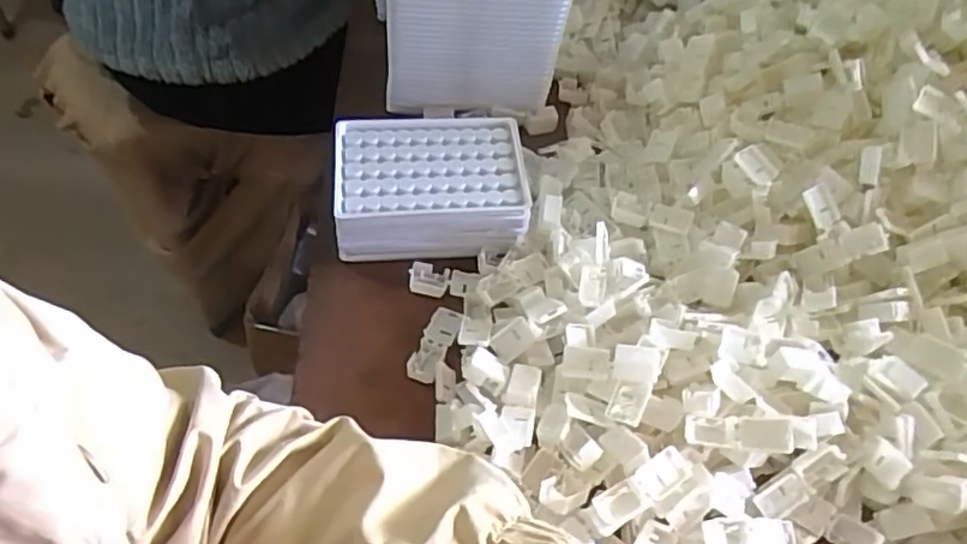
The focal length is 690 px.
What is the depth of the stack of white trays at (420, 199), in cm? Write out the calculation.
Edge pixels: (332, 190), (530, 190)
True size ≈ 14.0 cm
Size in pixels = 530 - 332 = 198 px
Depth = focal length * true size / size in pixels = 690 * 14.0 / 198 = 48.8 cm
